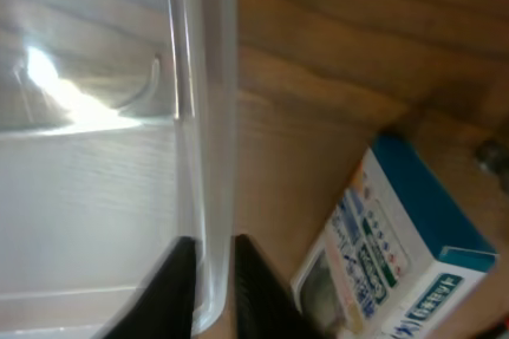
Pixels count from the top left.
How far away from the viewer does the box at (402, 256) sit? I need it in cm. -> 15.3
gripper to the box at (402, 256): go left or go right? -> right
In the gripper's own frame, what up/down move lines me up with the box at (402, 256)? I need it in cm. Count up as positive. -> -4.1
